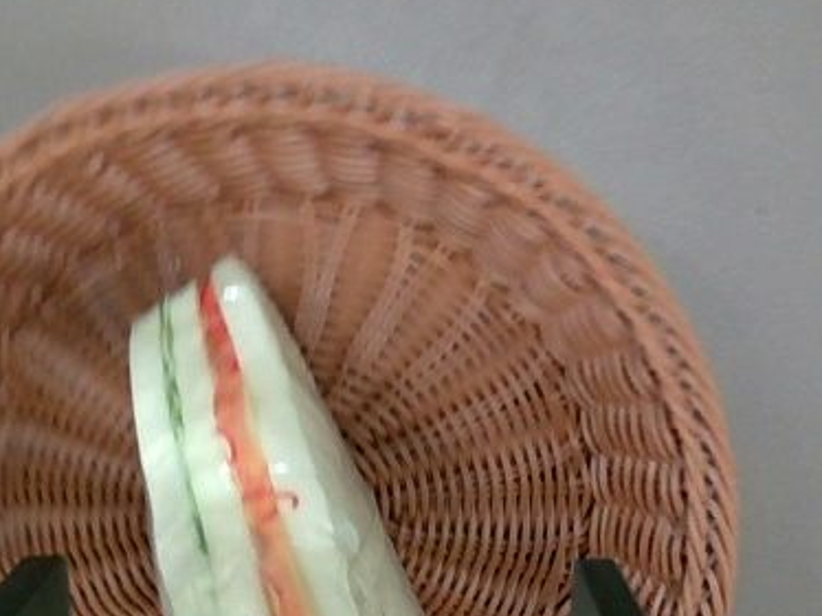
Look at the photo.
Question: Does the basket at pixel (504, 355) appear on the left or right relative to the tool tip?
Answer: Right.

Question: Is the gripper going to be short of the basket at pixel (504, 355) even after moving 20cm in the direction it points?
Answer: nope

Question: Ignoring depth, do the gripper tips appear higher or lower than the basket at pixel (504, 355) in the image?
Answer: Lower.

